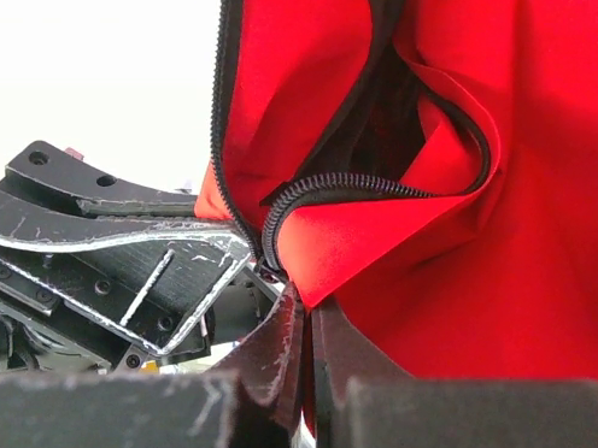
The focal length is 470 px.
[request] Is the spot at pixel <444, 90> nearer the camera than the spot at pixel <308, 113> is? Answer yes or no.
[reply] no
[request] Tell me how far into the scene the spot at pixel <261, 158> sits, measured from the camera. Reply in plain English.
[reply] The z-distance from the camera to the spot at pixel <261, 158> is 159 mm.
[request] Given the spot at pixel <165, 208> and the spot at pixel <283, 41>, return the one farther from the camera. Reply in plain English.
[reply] Between the spot at pixel <165, 208> and the spot at pixel <283, 41>, the greater distance from the camera belongs to the spot at pixel <165, 208>.
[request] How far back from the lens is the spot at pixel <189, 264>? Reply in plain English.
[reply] Measured from the camera, the spot at pixel <189, 264> is 181 mm away.
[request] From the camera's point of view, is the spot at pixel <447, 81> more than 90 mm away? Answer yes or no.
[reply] yes
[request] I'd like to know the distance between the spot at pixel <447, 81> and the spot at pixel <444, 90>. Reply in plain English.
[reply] Going straight from the spot at pixel <447, 81> to the spot at pixel <444, 90> covers 5 mm.
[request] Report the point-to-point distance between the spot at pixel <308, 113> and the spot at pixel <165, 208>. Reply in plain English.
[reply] The 3D distance between the spot at pixel <308, 113> and the spot at pixel <165, 208> comes to 67 mm.
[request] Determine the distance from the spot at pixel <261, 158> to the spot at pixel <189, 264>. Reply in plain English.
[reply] The straight-line distance between the spot at pixel <261, 158> and the spot at pixel <189, 264> is 52 mm.
